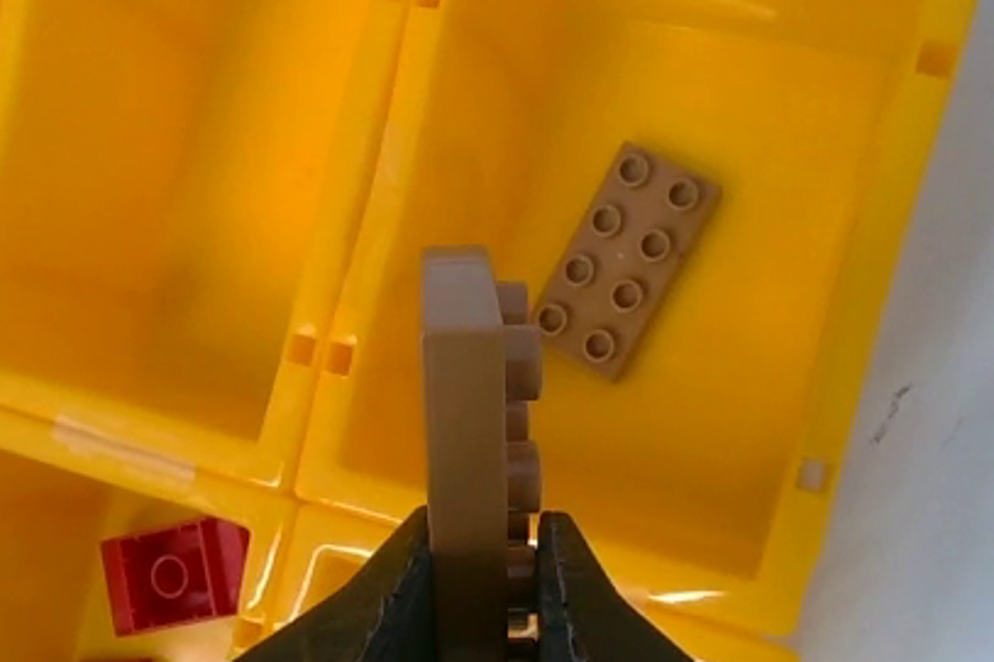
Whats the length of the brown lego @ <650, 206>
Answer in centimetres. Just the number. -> 6.2
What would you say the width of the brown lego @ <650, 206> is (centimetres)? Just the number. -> 3.1
